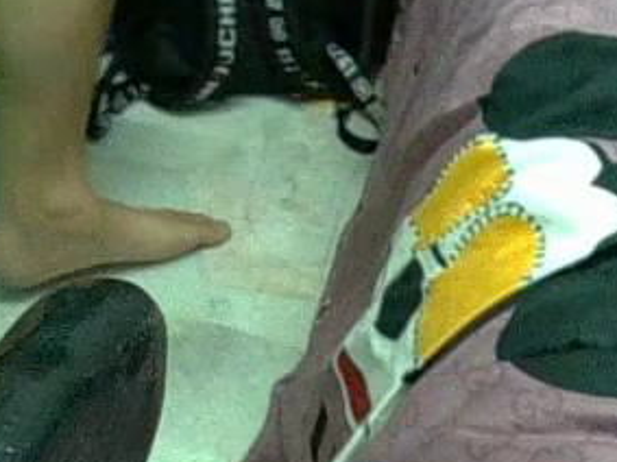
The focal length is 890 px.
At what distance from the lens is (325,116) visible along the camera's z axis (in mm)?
1140

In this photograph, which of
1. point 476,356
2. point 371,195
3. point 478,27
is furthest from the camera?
point 371,195

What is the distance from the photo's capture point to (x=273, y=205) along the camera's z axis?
0.991 m

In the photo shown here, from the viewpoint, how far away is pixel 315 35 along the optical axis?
109.8cm

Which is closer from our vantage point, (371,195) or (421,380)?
(421,380)

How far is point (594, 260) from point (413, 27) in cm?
64.0

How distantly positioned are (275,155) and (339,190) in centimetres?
9.9

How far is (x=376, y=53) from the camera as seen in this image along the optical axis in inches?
44.40

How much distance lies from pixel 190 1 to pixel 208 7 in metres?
0.024

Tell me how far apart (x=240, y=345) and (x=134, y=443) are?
74.5 cm

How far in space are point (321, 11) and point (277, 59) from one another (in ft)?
0.257

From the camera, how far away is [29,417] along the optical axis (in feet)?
0.230

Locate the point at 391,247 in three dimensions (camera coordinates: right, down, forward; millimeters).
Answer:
(42, 9, 437)

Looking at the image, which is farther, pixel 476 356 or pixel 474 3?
pixel 474 3

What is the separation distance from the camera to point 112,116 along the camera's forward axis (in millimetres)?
1118

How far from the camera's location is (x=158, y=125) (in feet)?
3.653

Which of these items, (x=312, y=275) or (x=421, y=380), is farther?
(x=312, y=275)

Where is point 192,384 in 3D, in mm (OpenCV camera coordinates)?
(-102, 139, 797)

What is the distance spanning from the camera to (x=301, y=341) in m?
0.836

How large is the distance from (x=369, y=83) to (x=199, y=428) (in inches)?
20.78

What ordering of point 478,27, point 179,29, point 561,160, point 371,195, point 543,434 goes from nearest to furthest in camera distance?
1. point 543,434
2. point 561,160
3. point 478,27
4. point 371,195
5. point 179,29

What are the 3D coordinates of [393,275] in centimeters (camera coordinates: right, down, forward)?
(4.0, 2.1, 40.8)

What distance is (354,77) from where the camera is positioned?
111.0 centimetres
